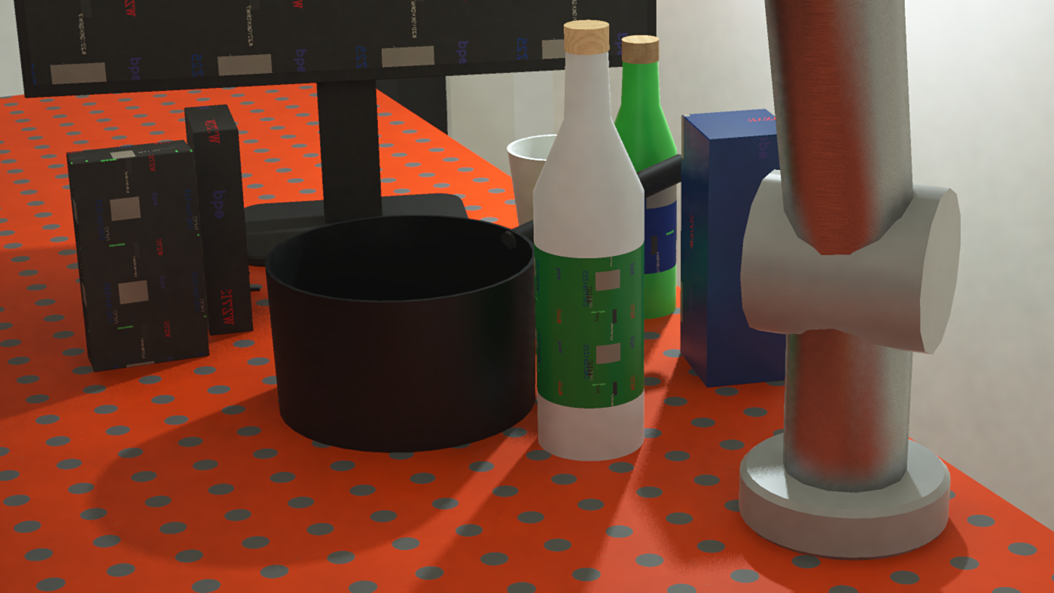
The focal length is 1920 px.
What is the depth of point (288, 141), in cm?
215.9
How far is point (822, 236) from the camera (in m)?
1.144
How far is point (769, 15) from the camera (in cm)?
108.3
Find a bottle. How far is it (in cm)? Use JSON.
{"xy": [589, 269], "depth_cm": 129.5}
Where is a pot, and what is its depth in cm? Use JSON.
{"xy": [412, 345], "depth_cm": 133.4}
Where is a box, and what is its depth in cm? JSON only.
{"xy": [220, 217], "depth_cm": 155.9}
